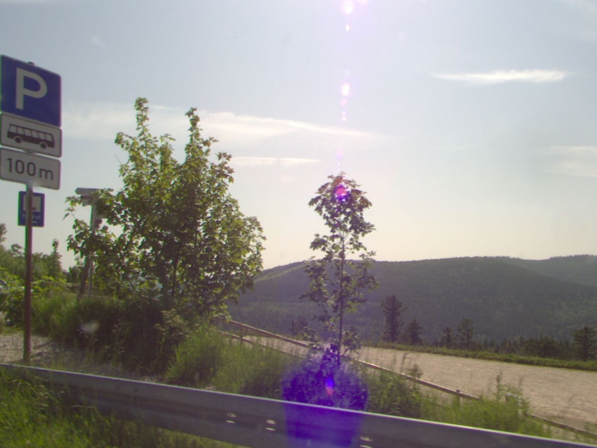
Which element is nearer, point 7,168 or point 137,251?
point 7,168

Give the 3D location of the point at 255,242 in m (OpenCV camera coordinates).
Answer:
(-0.92, 0.38, 10.46)

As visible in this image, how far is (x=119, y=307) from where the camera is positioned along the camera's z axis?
30.1 ft

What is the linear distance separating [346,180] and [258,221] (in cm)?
352

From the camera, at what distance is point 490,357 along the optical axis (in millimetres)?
47399

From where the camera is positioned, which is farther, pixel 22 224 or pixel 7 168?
pixel 22 224

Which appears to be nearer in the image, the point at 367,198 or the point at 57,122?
the point at 57,122

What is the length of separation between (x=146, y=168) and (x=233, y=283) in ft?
9.34

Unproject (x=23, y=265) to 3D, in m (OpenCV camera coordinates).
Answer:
(-21.87, 3.21, 39.70)

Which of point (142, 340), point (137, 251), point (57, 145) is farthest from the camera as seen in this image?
point (137, 251)

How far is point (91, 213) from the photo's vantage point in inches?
405

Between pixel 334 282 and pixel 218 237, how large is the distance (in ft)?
8.28

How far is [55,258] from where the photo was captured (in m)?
33.5

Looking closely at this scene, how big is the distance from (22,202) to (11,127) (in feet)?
31.1

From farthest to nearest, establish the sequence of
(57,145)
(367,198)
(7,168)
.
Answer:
1. (367,198)
2. (57,145)
3. (7,168)

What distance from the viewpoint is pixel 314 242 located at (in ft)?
27.7

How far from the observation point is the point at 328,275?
8.58 metres

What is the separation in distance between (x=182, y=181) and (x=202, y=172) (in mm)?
728

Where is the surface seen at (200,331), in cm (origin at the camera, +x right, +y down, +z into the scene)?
(-147, 156, 725)

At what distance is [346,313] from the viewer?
8321 mm

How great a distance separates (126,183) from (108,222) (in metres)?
0.92

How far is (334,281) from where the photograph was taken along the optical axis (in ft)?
28.2

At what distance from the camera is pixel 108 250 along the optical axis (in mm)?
9325
